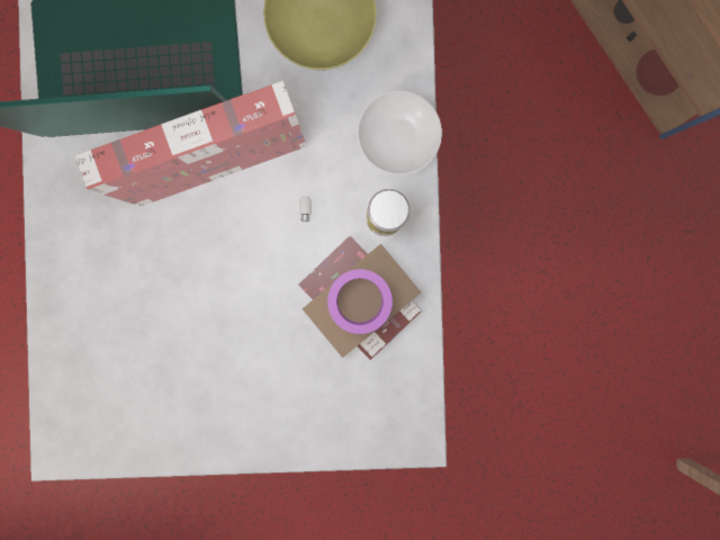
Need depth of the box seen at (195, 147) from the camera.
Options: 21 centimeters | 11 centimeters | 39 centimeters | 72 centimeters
72 centimeters
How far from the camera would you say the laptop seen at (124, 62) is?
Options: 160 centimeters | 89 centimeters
89 centimeters
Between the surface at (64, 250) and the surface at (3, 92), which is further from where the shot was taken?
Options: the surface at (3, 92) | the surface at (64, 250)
the surface at (3, 92)
